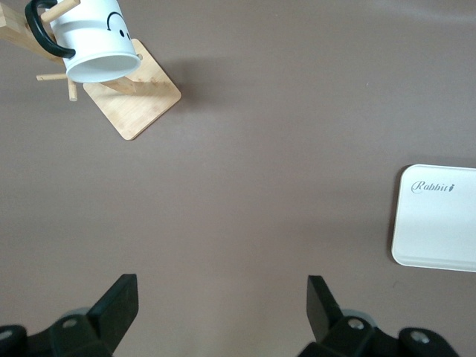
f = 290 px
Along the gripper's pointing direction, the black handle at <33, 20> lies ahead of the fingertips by 157 millimeters.
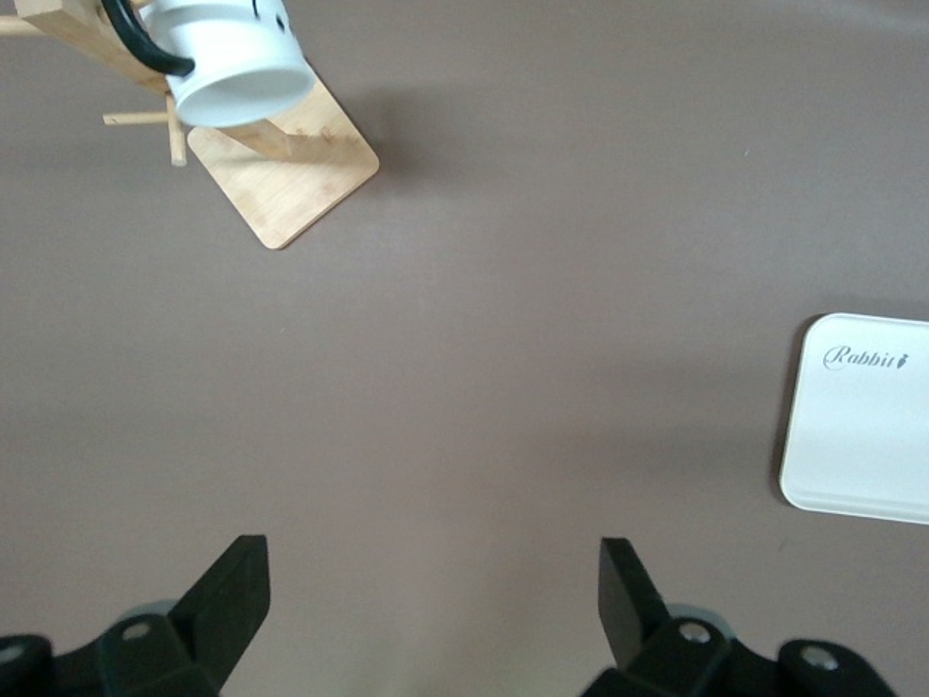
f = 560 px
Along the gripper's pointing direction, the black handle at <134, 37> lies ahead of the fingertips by 158 millimeters.
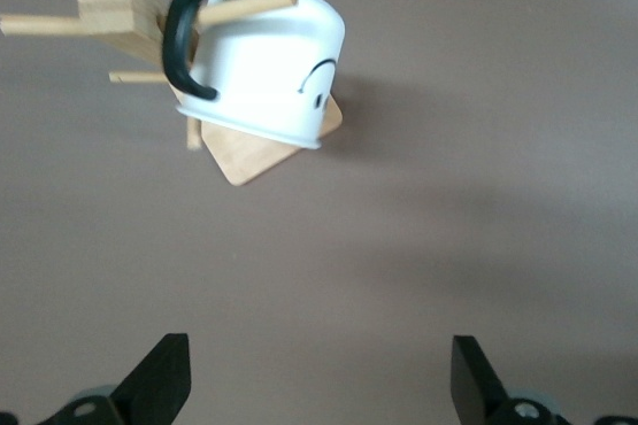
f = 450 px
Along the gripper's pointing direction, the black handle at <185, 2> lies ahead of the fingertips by 70 millimeters.
